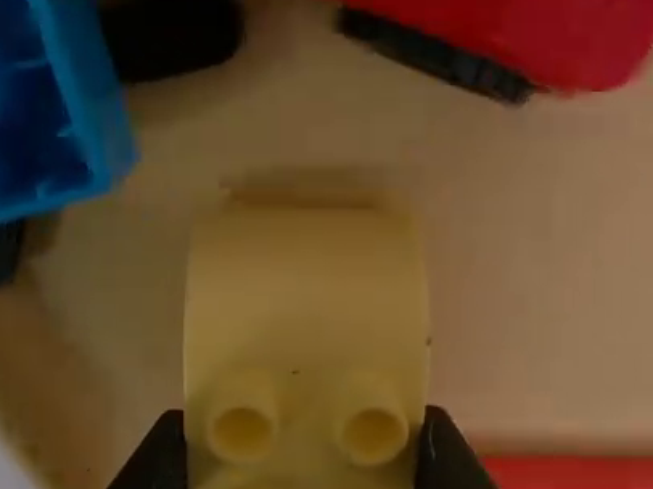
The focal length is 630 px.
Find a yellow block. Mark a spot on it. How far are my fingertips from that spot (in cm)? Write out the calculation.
Where the fingertips would meet: pixel (287, 448), depth ≈ 9.5 cm
Yellow block: pixel (308, 295), depth ≈ 8.0 cm
Forward = object depth - fingertip depth = 8.0 - 9.5 = -1.5 cm
Right of the fingertips ≈ 0.3 cm
Down from the fingertips ≈ -2.5 cm
Straight-line distance = sqrt(forward^2 + right^2 + down^2) = sqrt((-1.5)^2 + 0.3^2 + (-2.5)^2) = 2.9 cm
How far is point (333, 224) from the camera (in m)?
0.088
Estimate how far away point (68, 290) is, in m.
0.103
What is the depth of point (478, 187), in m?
0.100
